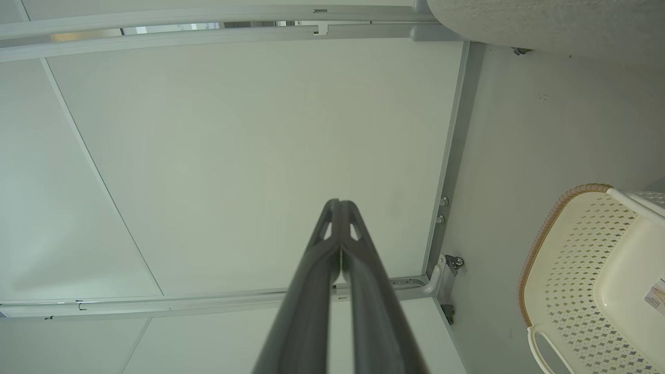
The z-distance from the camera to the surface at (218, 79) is 71.9 centimeters.
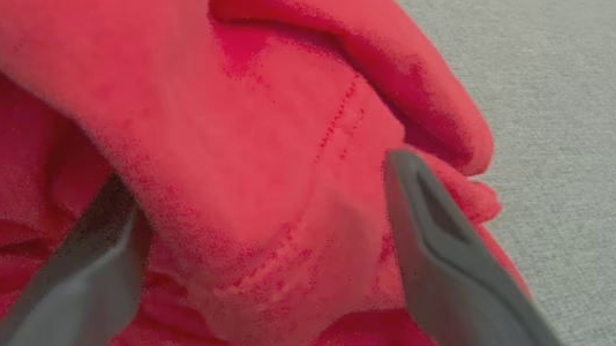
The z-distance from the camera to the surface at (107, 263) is 8.1 centimeters.
